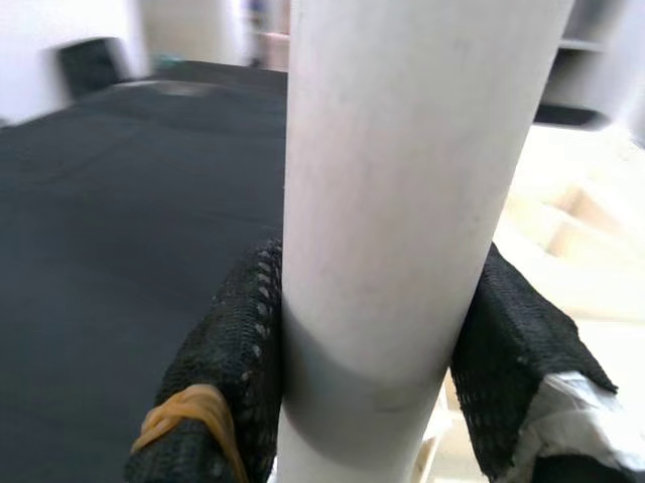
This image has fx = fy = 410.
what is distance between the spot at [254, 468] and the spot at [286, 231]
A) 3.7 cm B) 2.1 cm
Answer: A)
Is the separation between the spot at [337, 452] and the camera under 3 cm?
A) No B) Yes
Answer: A)
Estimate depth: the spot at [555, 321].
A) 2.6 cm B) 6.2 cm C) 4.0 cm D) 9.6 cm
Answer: B)
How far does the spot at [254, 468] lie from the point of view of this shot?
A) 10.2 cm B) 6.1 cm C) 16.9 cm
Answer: B)
